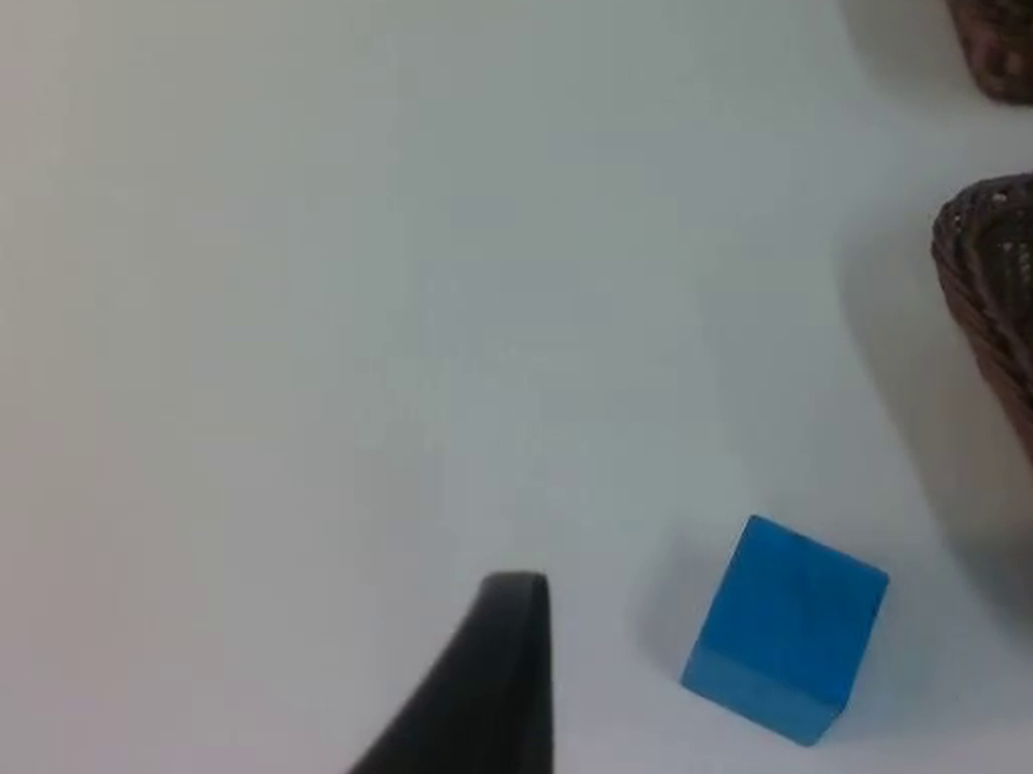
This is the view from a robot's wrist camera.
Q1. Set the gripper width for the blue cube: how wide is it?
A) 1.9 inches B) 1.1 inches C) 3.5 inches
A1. A

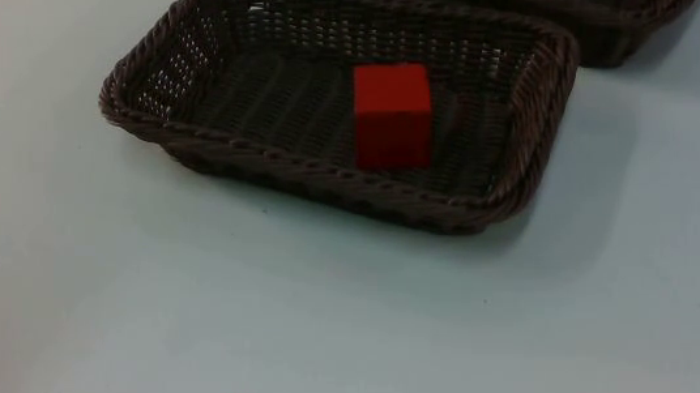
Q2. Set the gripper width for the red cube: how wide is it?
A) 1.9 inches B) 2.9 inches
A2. A

